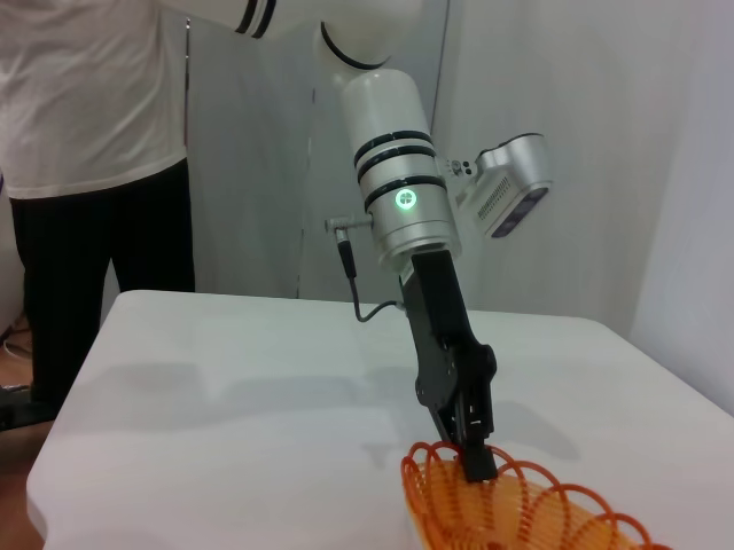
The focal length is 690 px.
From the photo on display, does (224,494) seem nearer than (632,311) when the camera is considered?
Yes

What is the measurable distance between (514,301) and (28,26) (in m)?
0.896

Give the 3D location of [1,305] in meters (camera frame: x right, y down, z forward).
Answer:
(-1.015, 0.078, 1.911)

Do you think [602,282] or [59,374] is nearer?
[602,282]

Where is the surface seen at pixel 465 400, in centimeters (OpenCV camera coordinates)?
(5.6, 7.7, 43.1)

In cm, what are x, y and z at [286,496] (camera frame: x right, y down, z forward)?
(-5.8, 14.3, 45.4)

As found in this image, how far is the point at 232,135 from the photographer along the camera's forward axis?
1755 mm

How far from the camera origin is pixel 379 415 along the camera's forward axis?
580 millimetres

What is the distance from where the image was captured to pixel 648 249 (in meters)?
0.879

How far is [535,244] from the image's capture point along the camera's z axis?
118.8 centimetres

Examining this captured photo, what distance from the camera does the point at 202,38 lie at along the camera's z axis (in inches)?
65.97

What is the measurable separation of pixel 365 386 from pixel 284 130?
4.127 ft

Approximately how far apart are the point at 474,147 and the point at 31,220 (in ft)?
2.866

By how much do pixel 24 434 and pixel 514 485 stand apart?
1.405 metres

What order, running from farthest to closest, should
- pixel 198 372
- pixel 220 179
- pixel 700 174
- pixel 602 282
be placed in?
pixel 220 179 > pixel 602 282 > pixel 700 174 > pixel 198 372

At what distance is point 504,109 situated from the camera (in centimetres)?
135.1

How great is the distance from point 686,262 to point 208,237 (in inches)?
51.09

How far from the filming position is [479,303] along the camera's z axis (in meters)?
1.424

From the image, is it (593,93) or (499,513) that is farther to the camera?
(593,93)

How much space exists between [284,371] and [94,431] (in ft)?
0.591

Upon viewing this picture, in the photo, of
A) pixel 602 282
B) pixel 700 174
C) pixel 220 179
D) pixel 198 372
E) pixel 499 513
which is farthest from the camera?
pixel 220 179

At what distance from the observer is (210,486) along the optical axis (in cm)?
45.2

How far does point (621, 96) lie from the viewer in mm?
962
